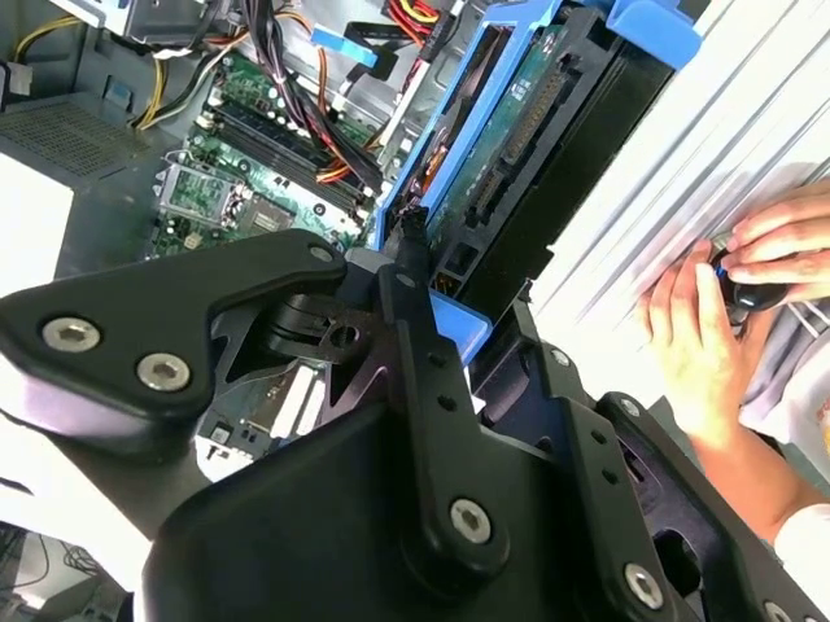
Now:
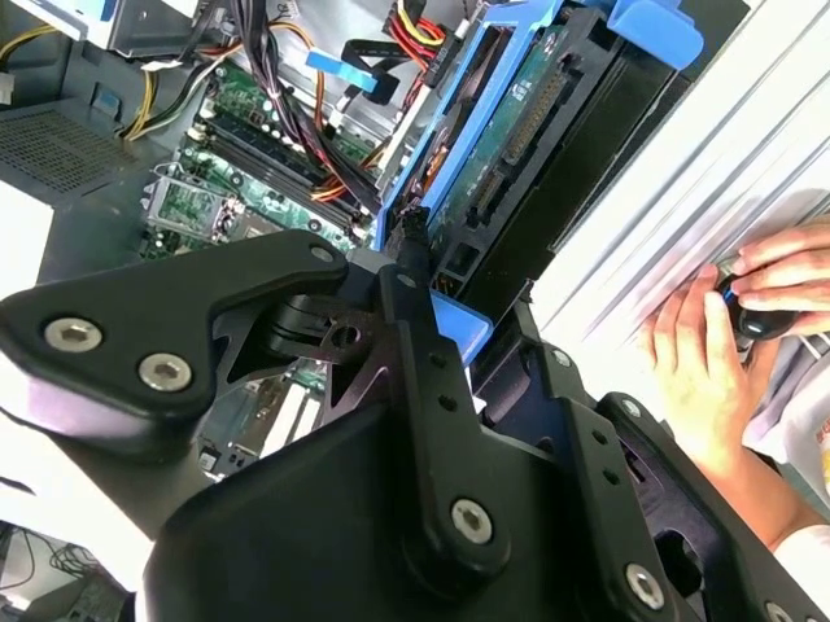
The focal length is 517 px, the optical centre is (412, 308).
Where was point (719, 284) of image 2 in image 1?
[712, 258]
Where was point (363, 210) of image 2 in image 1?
[367, 191]
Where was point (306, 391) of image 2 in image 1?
[314, 374]
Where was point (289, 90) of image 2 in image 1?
[294, 76]
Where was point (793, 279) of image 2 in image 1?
[778, 252]
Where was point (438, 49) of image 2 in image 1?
[434, 26]
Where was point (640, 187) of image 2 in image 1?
[633, 165]
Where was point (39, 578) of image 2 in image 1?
[53, 576]
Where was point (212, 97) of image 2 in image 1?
[219, 86]
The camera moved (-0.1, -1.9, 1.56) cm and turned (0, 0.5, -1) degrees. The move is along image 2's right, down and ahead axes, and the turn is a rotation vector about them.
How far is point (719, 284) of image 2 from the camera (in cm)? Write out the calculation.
In image 1: (712, 258)
Lens distortion: small
With the camera's turn undone = (712, 258) rotated by (0, -0.5, 1) degrees = (707, 263)
Disparity in y = 263 - 284 = -21 px
Pixels from centre = 263 - 308 = -45 px
Depth = (focal length · move down - pixels from centre · move ahead) / disparity = (517 · (-1.9) - (-45) · 1.56) / (-21) = (-982.3 - (-70.2)) / (-21) = -912.1 / (-21) = 43.4 cm
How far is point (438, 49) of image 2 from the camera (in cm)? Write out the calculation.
In image 1: (434, 26)
Lens distortion: small
With the camera's turn undone = (434, 26) rotated by (0, -0.5, 1) degrees = (434, 26)
Disparity in y = 26 - 49 = -23 px
Pixels from centre = 26 - 308 = -282 px
Depth = (focal length · move down - pixels from centre · move ahead) / disparity = (517 · (-1.9) - (-282) · 1.56) / (-23) = (-982.3 - (-439.92)) / (-23) = -542.38 / (-23) = 23.6 cm
